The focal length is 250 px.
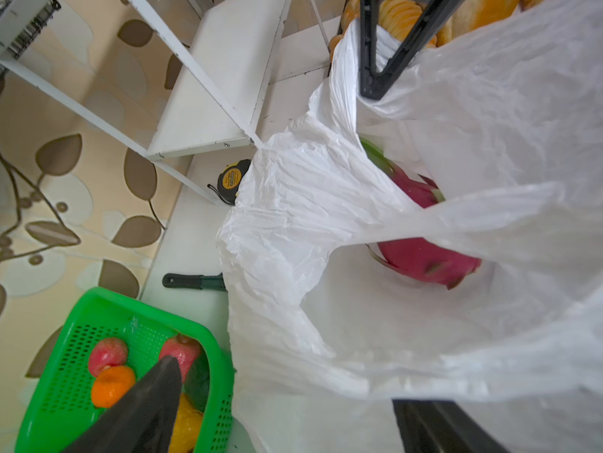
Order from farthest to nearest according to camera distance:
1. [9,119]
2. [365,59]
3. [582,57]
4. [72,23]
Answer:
1. [72,23]
2. [9,119]
3. [365,59]
4. [582,57]

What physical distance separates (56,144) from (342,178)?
1.695ft

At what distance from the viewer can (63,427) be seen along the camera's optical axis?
0.396m

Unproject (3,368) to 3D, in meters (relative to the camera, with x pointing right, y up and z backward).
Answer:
(-0.459, -0.204, -0.360)

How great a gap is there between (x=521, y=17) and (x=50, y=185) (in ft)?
1.960

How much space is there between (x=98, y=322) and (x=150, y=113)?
41.3cm

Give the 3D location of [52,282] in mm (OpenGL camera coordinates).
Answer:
(-427, -90, -407)

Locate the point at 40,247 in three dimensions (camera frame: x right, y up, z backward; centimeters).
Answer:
(-43.3, -3.2, -39.2)

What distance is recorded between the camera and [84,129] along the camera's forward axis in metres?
0.437

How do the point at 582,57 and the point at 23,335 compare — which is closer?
the point at 582,57

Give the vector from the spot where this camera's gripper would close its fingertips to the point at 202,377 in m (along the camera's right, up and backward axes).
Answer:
(-0.116, -0.122, -0.209)

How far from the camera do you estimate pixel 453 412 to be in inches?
2.70

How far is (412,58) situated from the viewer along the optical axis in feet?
0.526

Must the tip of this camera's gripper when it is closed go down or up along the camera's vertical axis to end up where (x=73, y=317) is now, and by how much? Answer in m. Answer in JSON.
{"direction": "down", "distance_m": 0.100}

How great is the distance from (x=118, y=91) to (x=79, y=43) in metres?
0.082

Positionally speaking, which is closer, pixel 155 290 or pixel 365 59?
pixel 365 59

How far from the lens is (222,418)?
29.1cm

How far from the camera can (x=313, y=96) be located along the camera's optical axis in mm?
190

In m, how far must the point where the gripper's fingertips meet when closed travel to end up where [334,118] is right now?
0.141

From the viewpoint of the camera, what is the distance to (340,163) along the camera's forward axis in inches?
6.25

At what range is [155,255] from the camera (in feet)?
1.851

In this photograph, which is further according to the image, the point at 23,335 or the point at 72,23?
the point at 72,23

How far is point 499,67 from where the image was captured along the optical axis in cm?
14.3

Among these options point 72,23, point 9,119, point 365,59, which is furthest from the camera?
point 72,23

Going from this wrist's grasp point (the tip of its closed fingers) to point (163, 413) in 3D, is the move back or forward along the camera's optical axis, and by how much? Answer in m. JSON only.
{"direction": "back", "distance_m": 0.017}

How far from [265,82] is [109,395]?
1.598ft

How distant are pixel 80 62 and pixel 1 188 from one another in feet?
0.788
